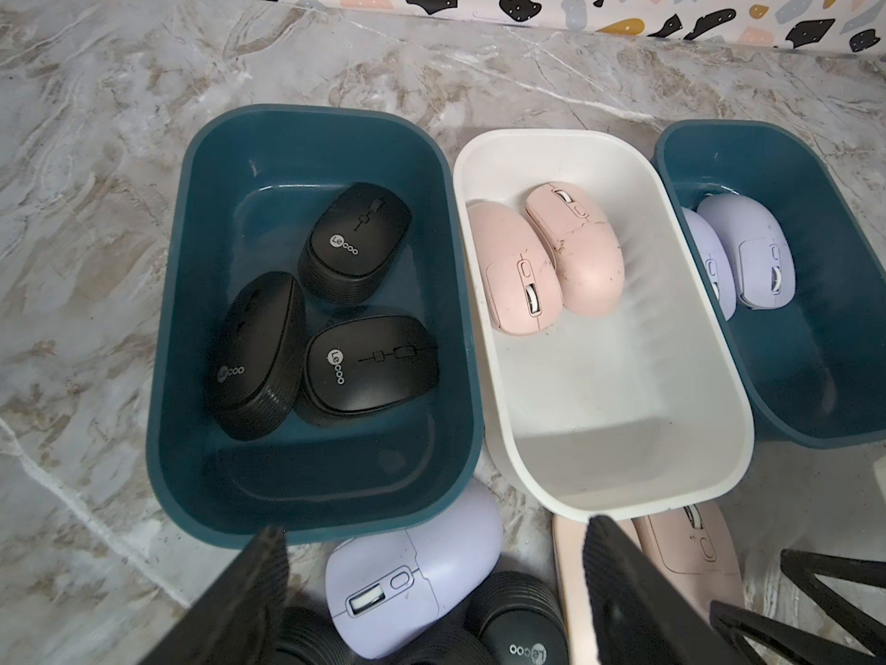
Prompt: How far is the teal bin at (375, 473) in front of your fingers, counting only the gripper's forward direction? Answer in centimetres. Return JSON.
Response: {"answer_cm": 12.7}

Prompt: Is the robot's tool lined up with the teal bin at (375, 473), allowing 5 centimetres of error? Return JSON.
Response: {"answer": false}

